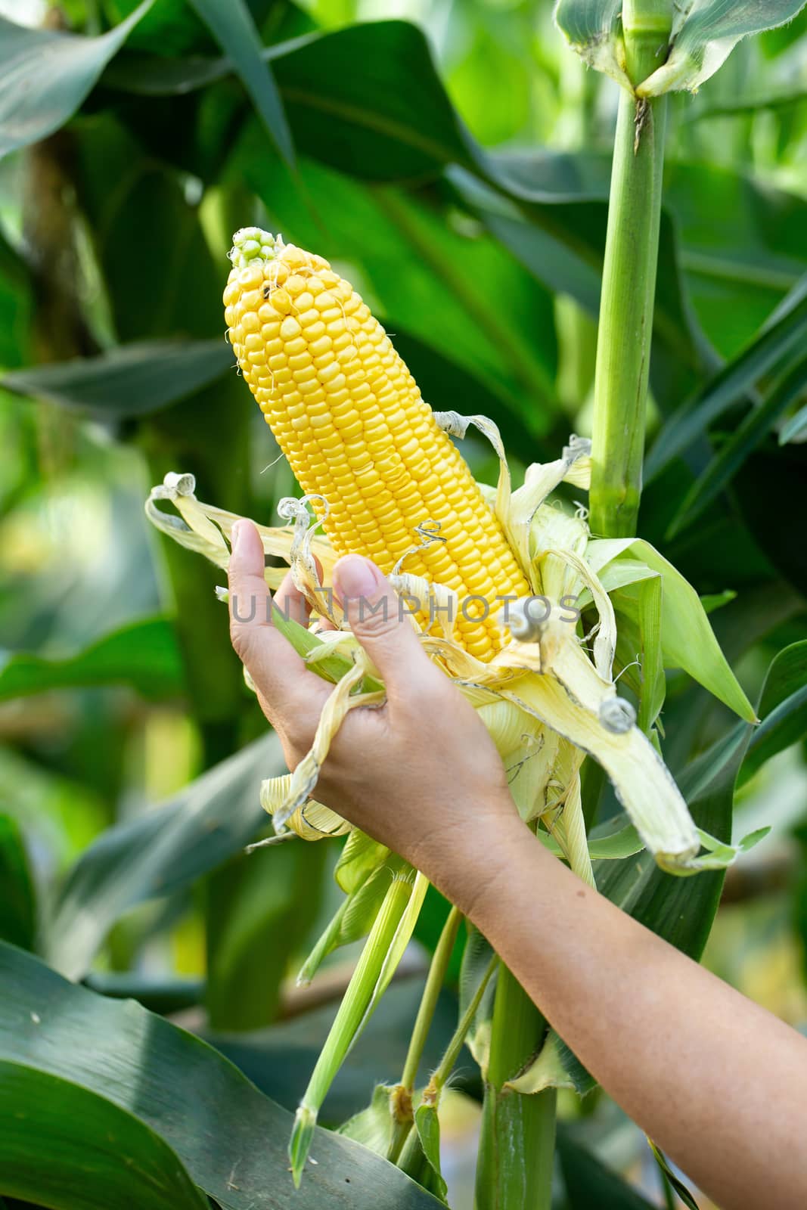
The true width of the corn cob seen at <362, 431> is 53 mm.
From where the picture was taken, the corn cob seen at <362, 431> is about 545 mm away.
